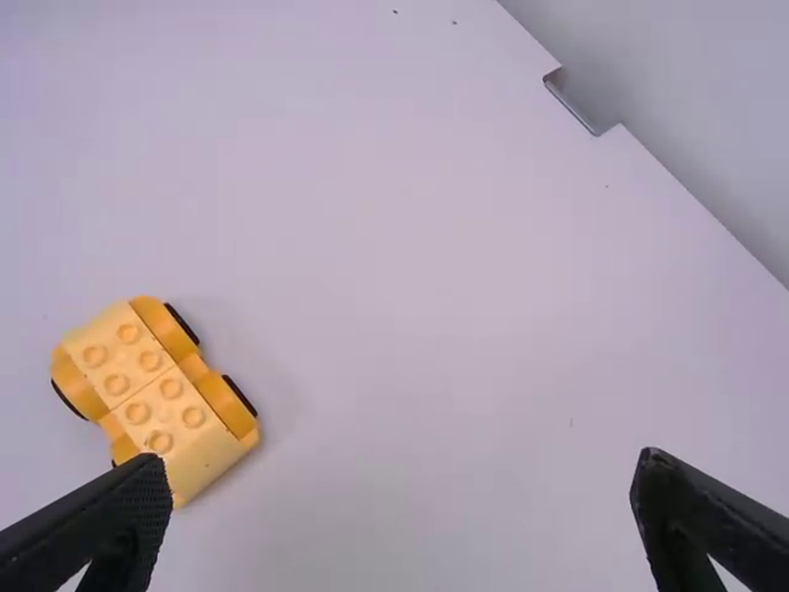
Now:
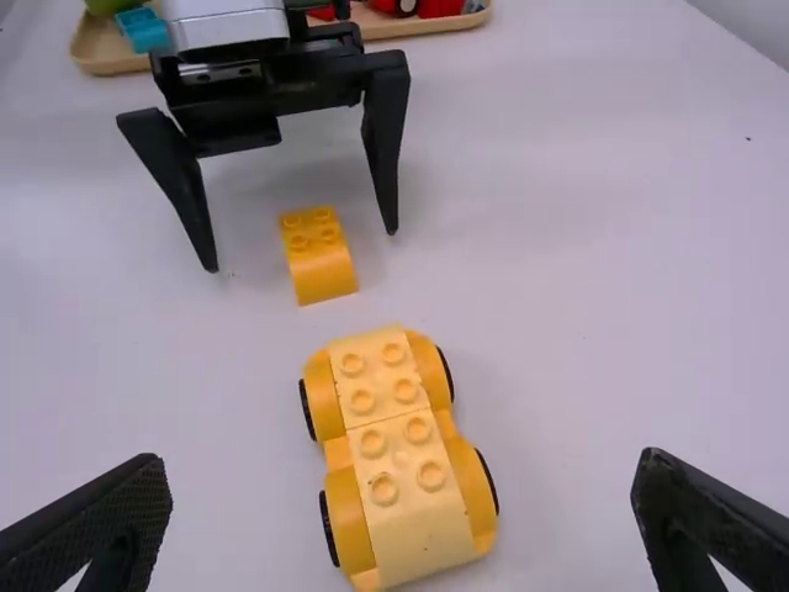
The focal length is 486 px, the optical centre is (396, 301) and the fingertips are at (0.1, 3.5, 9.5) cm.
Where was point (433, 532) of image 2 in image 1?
[208, 452]
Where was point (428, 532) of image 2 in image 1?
[204, 453]
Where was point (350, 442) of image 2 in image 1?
[118, 418]
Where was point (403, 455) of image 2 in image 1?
[165, 411]
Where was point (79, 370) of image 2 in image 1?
out of view
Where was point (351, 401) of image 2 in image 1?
[106, 386]
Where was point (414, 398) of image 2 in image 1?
[159, 363]
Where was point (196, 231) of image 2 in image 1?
out of view
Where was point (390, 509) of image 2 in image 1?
[170, 452]
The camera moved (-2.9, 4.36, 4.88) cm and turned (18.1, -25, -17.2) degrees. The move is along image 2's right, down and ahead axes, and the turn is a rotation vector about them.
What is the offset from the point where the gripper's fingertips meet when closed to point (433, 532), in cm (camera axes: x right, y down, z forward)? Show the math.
In image 1: (208, 452)
Lens distortion: small
Without the rotation = (208, 452) rotated by (-18.1, 25, 17.2) degrees = (356, 583)
Shift in x = 356 - 433 = -77 px
Pixels from centre = 356 - 396 = -40 px
Depth = (focal length * move right - pixels from centre * move ahead) / shift = (486 * (-2.9) - (-40) * 4.88) / (-77) = (-1409.4 - (-195.2)) / (-77) = -1214.2 / (-77) = 15.8 cm
Right of the camera = (x - centre x) * depth / focal length = (433 - 396) * 15.8 / 486 = 1.2 cm
Down from the camera = (y - centre y) * depth / focal length = (532 - 301) * 15.8 / 486 = 7.5 cm
From the fingertips = (right, down, depth) - fingertips = (1.2, 7.5, 15.8) - (0.1, 3.5, 9.5) = (1.1, 4.0, 6.3) cm
Between the fingers? no
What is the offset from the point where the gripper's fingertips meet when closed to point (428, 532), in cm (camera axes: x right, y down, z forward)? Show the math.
In image 1: (204, 453)
Lens distortion: small
Without the rotation = (204, 453) rotated by (-18.1, 25, 17.2) degrees = (352, 582)
Shift in x = 352 - 428 = -76 px
Pixels from centre = 352 - 396 = -44 px
Depth = (focal length * move right - pixels from centre * move ahead) / shift = (486 * (-2.9) - (-44) * 4.88) / (-76) = (-1409.4 - (-214.72)) / (-76) = -1194.68 / (-76) = 15.7 cm
Right of the camera = (x - centre x) * depth / focal length = (428 - 396) * 15.7 / 486 = 1.0 cm
Down from the camera = (y - centre y) * depth / focal length = (532 - 301) * 15.7 / 486 = 7.5 cm
From the fingertips = (right, down, depth) - fingertips = (1.0, 7.5, 15.7) - (0.1, 3.5, 9.5) = (0.9, 4.0, 6.2) cm
Between the fingers? no
